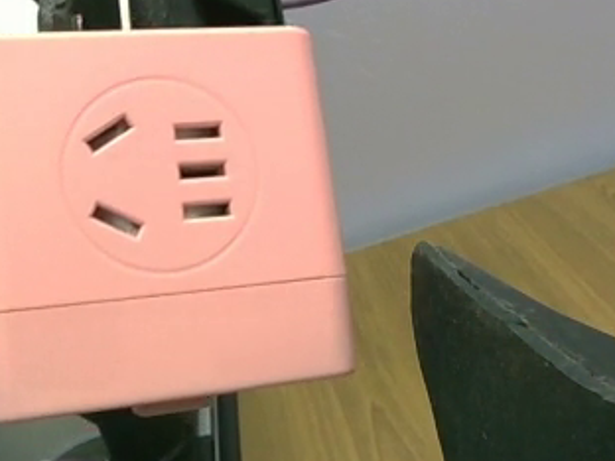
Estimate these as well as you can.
<question>Work out how far the surface at x=345, y=385 is from the surface at x=574, y=6. Give it in m.</question>
<answer>Somewhere around 0.454 meters.</answer>
<question>What's the z-distance of the surface at x=324, y=38 from the camera, in m?</question>
<answer>I'd estimate 0.780 meters.</answer>
<question>Which is more close to camera, the surface at x=12, y=85 or the surface at x=345, y=385?</question>
<answer>Looks like the surface at x=12, y=85.</answer>
<question>Can you measure the surface at x=12, y=85 to the surface at x=129, y=162, in m?</question>
<answer>It's about 0.021 meters.</answer>
<question>What's the distance to the surface at x=192, y=288 from the camera position, in m?</question>
<answer>I'd estimate 0.119 meters.</answer>
<question>What distance is the surface at x=129, y=162 from the camera at, in m?</question>
<answer>0.118 meters from the camera.</answer>
